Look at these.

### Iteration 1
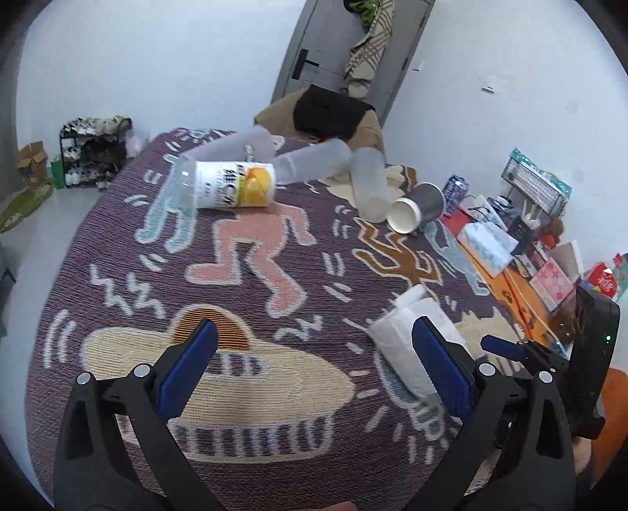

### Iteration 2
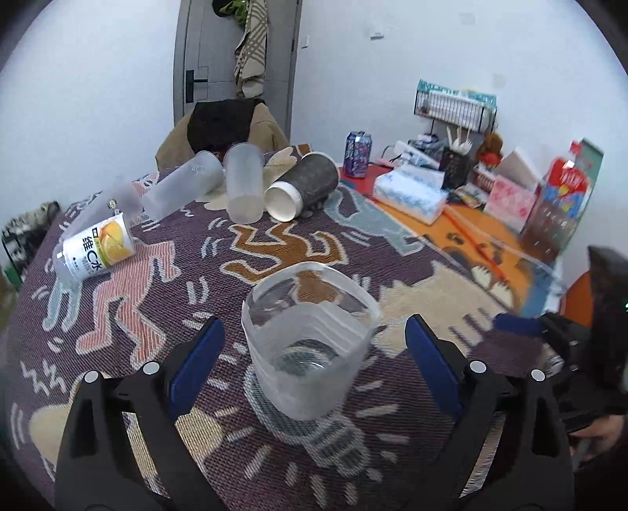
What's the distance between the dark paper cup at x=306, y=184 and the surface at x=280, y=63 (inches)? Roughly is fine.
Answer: 66 in.
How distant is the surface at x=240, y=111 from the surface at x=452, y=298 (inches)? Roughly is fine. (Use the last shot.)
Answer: 38 in.
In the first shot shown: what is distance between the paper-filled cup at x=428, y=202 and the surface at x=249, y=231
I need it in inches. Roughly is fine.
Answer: 13 in.
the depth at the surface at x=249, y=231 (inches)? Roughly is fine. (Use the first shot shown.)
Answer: 12 in.
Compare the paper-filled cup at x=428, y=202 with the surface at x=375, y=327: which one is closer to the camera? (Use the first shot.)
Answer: The surface at x=375, y=327.
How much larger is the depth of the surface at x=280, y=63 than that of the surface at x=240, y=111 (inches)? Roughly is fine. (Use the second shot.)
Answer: 22 in.
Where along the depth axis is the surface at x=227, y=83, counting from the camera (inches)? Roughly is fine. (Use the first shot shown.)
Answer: 50 in.
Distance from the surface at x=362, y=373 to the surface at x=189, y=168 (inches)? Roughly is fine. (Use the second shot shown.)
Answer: 16 in.
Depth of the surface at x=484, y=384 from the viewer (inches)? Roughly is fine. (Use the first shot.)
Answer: 2 in.
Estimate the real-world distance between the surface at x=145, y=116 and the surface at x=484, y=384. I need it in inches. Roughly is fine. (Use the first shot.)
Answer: 79 in.
